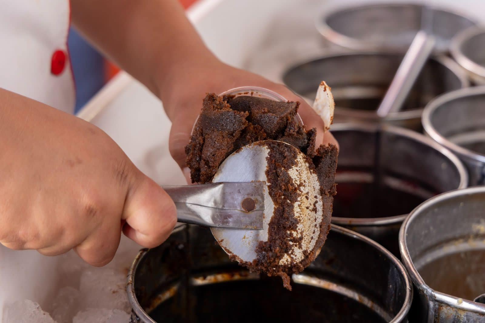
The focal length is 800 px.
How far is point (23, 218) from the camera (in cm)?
41.4
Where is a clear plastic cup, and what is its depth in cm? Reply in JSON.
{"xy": [254, 93], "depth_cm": 52.7}
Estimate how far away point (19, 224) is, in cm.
41.5
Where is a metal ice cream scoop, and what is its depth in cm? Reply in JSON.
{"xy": [220, 204], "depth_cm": 46.9}
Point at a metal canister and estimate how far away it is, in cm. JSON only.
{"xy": [372, 84], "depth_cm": 89.3}
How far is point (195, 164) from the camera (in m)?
0.491
